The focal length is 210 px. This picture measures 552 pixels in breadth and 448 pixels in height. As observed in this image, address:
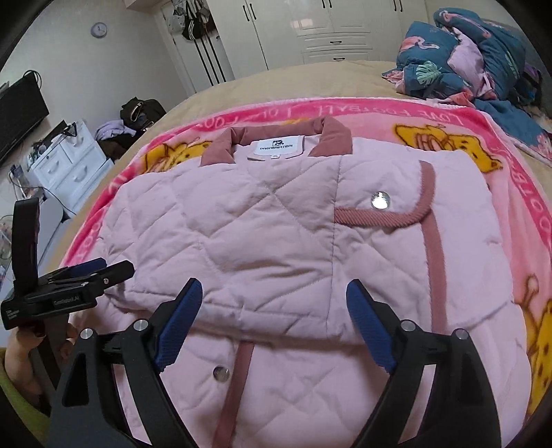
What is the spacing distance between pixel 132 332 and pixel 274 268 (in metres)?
0.094

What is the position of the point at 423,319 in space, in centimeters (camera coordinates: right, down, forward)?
(8.3, 5.2, 8.8)

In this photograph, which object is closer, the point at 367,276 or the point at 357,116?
the point at 367,276

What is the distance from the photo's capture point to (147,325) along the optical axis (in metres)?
0.066

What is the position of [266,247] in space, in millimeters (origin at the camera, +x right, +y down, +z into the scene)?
(-6, 14, 144)

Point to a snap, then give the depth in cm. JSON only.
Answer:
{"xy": [379, 201], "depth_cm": 13.5}

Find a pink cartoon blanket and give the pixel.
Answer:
[510,214]

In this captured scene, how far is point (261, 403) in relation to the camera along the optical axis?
0.362 ft

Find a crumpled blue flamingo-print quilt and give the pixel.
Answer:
[475, 58]

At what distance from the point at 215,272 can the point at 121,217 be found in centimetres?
19.3

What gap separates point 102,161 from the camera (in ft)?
3.711

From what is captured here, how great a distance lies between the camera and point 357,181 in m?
0.151

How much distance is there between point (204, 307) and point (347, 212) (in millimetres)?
121

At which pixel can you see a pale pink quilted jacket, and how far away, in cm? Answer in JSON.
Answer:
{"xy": [262, 234], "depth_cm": 14.9}

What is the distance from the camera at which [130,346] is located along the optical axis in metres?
0.053

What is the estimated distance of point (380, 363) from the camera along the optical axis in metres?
0.061

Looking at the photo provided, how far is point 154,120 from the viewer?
160.9 cm

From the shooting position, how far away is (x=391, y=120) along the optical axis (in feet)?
1.143

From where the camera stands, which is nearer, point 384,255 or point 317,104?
point 384,255

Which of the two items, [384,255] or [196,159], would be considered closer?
[384,255]

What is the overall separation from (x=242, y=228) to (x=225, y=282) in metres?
0.041
